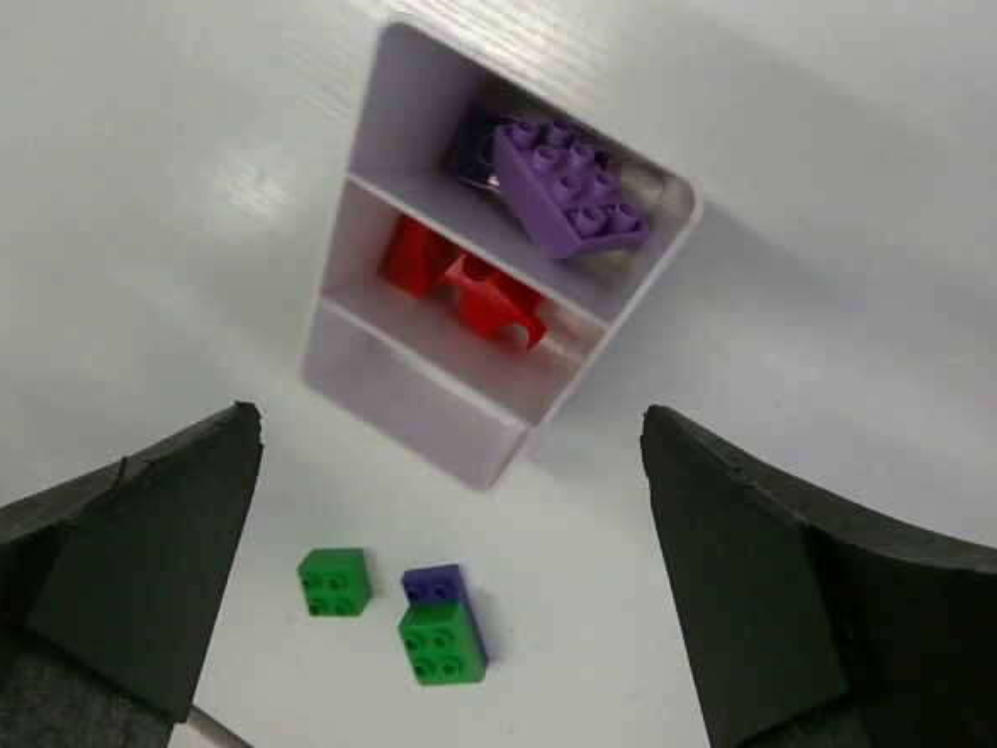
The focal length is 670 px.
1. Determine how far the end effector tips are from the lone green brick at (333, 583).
roughly 10.0 in
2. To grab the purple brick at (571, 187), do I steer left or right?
Right!
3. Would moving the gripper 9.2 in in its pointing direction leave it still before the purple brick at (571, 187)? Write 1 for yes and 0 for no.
0
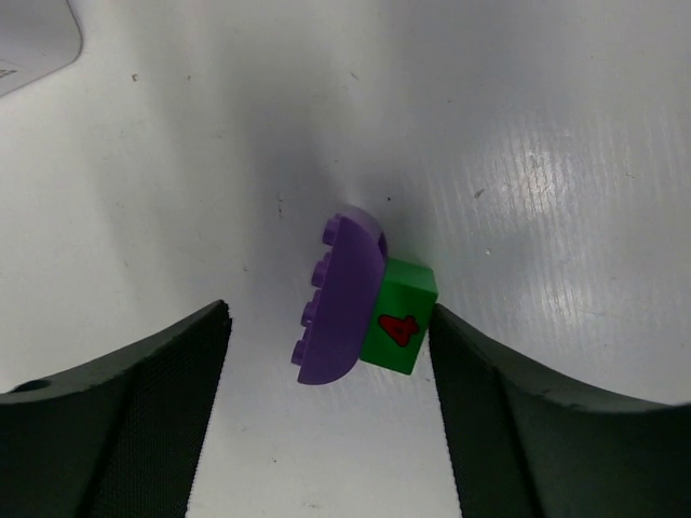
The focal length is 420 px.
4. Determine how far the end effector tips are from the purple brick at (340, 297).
roughly 0.4 in
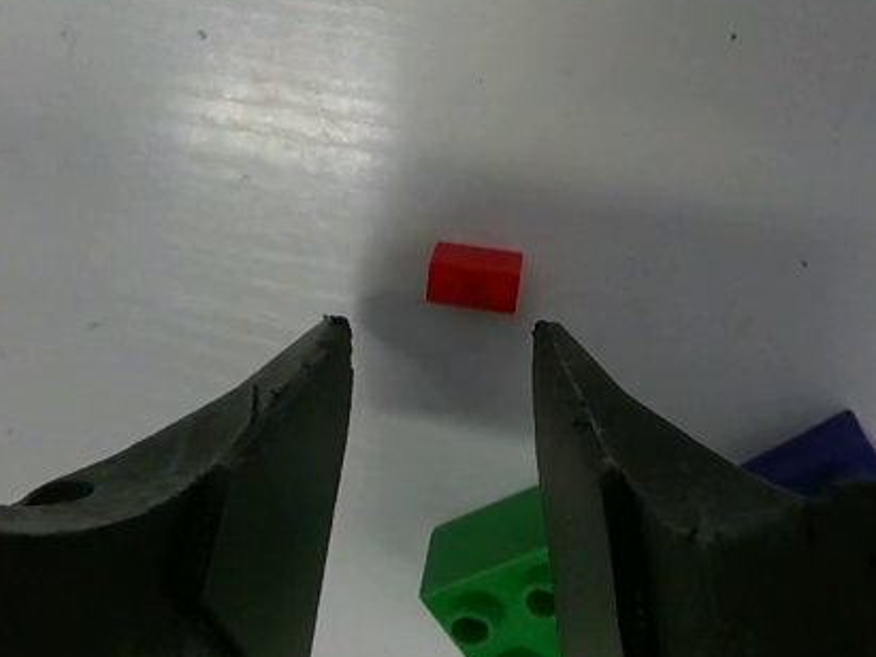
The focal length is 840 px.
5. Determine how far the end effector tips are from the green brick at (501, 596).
roughly 2.0 in
